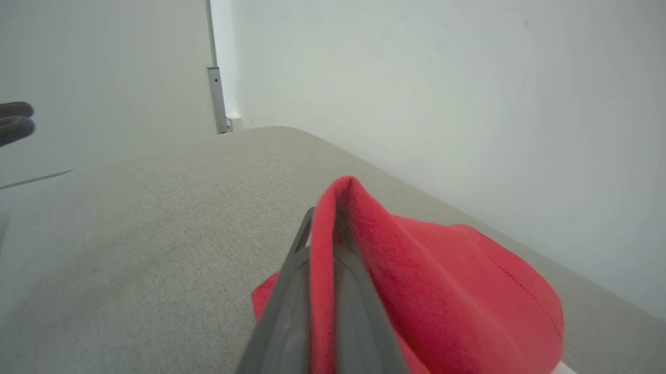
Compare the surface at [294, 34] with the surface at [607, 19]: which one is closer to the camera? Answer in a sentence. Comparing the surface at [294, 34] and the surface at [607, 19], the smaller distance from the camera belongs to the surface at [607, 19].
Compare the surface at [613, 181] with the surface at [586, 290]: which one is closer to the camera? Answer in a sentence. Comparing the surface at [613, 181] and the surface at [586, 290], the smaller distance from the camera belongs to the surface at [586, 290].
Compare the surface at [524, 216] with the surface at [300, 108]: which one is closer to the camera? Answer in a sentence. Comparing the surface at [524, 216] and the surface at [300, 108], the smaller distance from the camera belongs to the surface at [524, 216].
